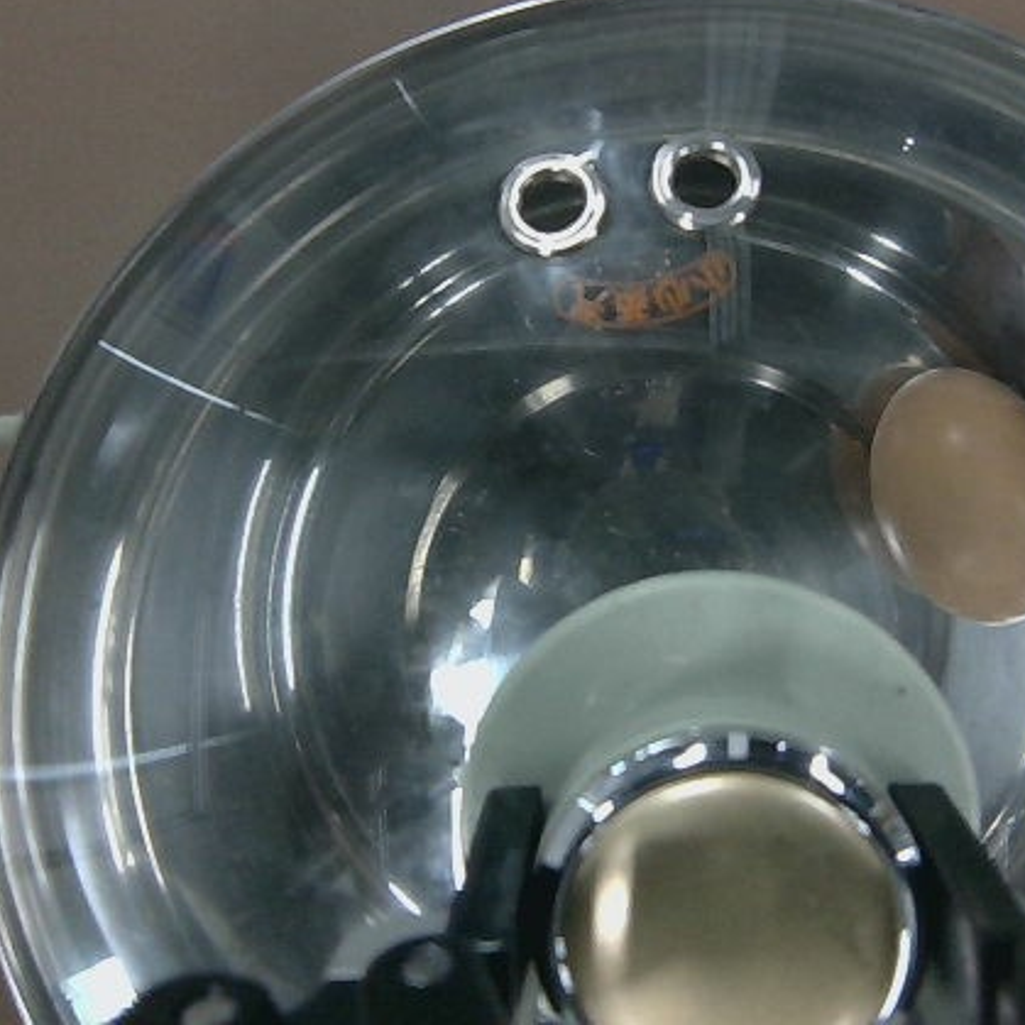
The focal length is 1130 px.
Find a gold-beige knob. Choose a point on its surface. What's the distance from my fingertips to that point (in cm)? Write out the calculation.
Where the fingertips would meet: pixel (715, 855), depth ≈ 16.0 cm
Gold-beige knob: pixel (727, 903), depth ≈ 12.9 cm
Forward = object depth - fingertip depth = 12.9 - 16.0 = -3.1 cm
Right of the fingertips ≈ -0.1 cm
Down from the fingertips ≈ -0.6 cm
Total distance = √(forward² + right² + down²) = √((-3.1)² + (-0.1)² + (-0.6)²) = 3.2 cm
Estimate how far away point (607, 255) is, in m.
0.24
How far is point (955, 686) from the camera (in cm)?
27.3
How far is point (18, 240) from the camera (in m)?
0.31
